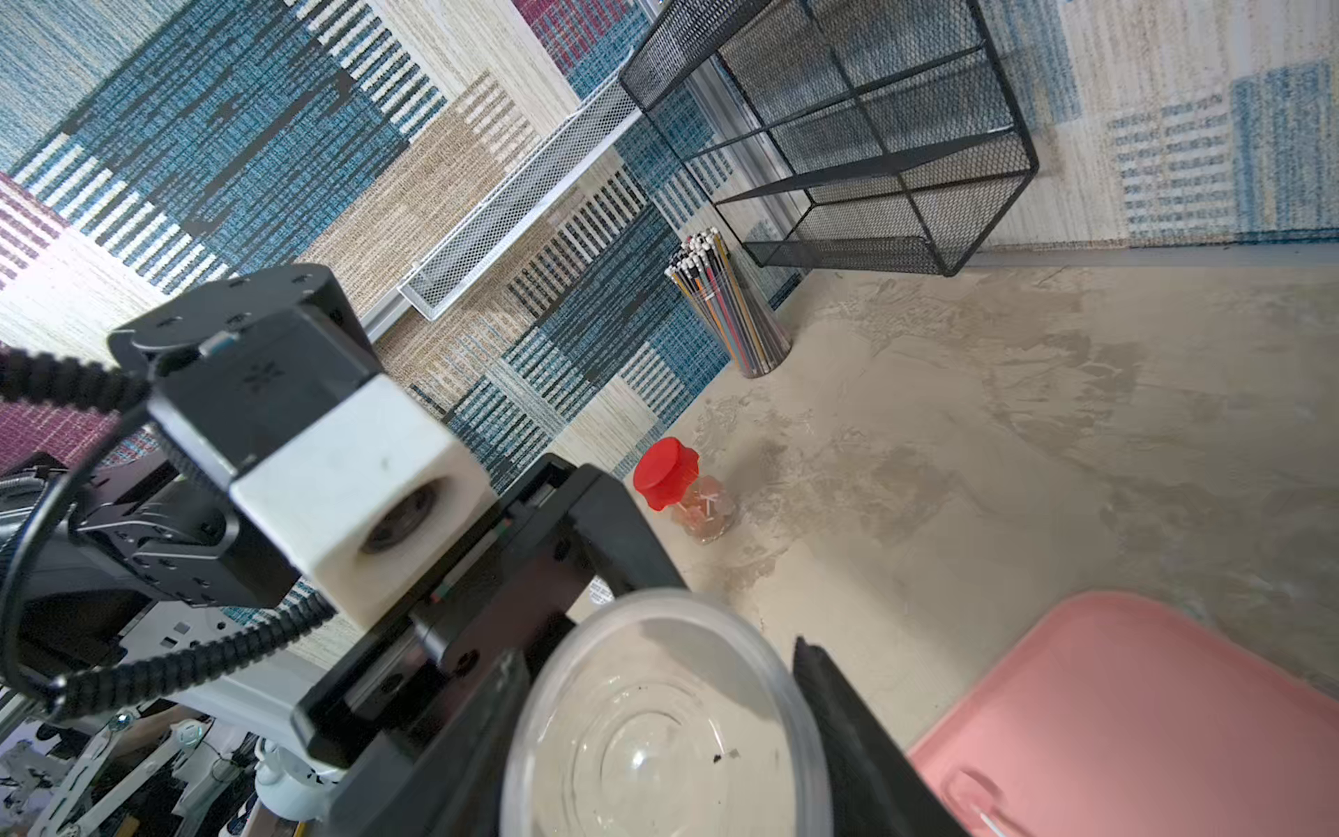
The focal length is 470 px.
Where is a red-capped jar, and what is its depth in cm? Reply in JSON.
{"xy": [667, 480], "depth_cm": 46.6}
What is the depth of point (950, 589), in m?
0.327
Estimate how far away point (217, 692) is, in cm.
35.6
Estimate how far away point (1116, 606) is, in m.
0.260
